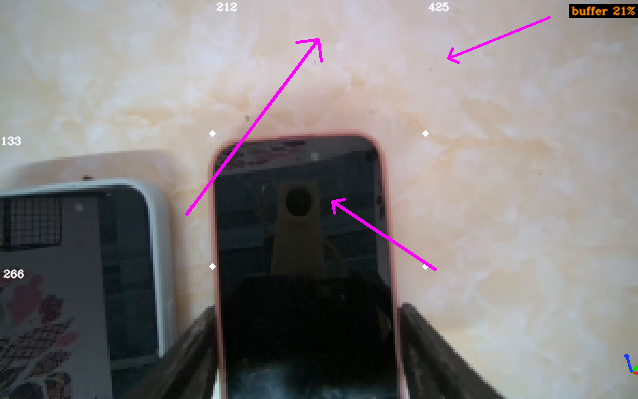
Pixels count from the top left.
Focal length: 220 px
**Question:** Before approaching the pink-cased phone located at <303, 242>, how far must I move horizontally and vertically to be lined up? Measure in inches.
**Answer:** 0.1 inches left, then 1.1 inches up

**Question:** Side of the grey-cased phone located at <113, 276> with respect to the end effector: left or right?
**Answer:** left

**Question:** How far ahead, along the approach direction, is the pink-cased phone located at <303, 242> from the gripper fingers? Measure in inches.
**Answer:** 0.4 inches

